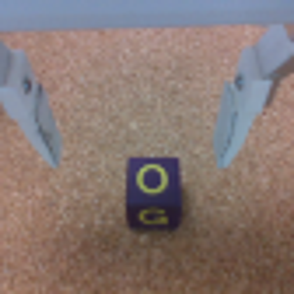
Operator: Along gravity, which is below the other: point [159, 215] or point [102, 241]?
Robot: point [102, 241]
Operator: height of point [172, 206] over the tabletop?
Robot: 32mm
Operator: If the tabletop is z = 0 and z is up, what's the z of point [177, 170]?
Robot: 33mm
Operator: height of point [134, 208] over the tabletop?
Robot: 30mm
